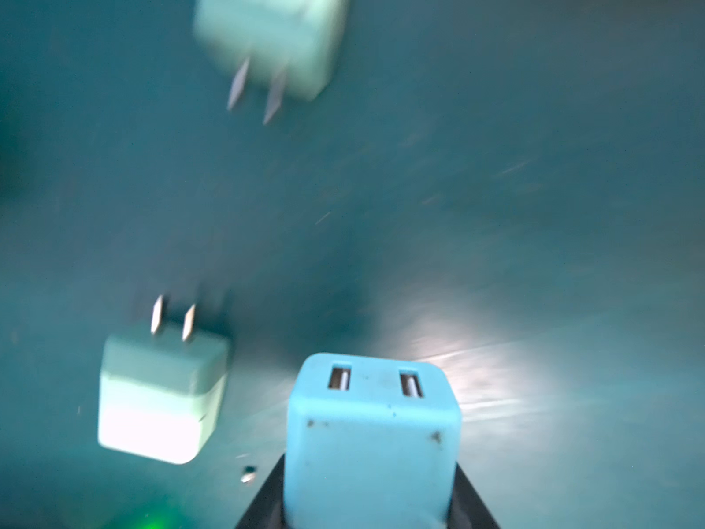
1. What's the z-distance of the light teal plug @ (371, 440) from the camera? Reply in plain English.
Close to 2.8 inches.
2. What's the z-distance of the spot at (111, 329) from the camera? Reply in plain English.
About 5.6 inches from the camera.
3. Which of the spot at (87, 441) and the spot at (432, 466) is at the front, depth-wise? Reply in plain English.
Pretty sure it's the spot at (432, 466).
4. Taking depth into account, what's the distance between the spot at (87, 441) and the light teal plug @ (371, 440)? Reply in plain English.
My estimate is 6.6 inches.
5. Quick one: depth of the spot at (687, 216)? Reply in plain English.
5.0 inches from the camera.
